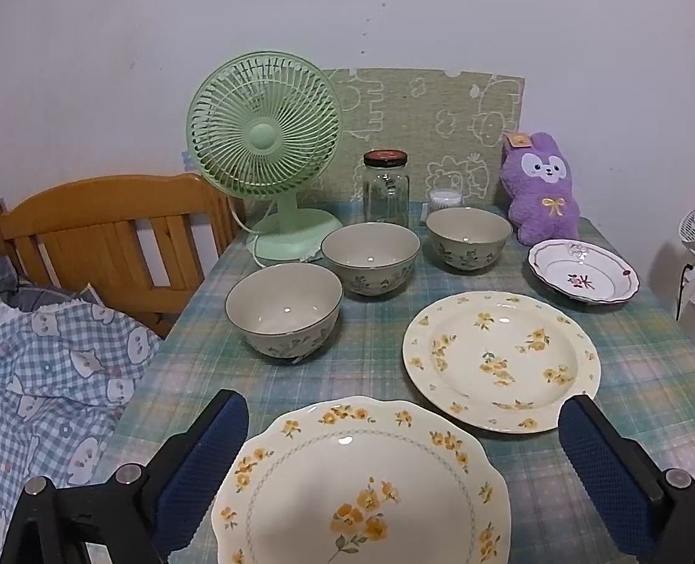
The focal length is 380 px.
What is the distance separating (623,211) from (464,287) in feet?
1.72

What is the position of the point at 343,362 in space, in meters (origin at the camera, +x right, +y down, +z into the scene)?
(-0.006, 0.088, 0.414)

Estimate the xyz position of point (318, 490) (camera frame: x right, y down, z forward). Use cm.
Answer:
(-2.8, 16.7, 27.6)

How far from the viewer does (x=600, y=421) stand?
0.08 metres

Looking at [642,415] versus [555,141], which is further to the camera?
[555,141]

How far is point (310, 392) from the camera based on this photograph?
37.9cm

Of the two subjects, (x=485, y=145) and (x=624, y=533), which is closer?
(x=624, y=533)

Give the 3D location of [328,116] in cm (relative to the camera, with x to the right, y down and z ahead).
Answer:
(-3.1, -22.2, 48.3)

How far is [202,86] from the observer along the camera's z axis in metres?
0.43

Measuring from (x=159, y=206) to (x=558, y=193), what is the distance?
80.9cm

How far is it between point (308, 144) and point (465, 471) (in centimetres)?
42.4

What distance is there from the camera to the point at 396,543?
23.3cm

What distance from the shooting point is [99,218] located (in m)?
0.80

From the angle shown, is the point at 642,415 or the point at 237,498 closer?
the point at 237,498

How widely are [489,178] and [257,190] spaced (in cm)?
45.6

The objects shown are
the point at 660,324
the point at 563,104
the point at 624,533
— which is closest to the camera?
the point at 624,533

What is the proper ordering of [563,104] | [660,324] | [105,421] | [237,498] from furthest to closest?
[563,104]
[105,421]
[660,324]
[237,498]

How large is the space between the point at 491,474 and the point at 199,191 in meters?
0.73

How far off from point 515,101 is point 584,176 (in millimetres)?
226

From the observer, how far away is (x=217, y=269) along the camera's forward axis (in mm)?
605

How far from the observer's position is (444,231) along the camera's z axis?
568 millimetres

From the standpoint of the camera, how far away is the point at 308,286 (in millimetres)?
442

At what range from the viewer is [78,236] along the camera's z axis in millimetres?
838
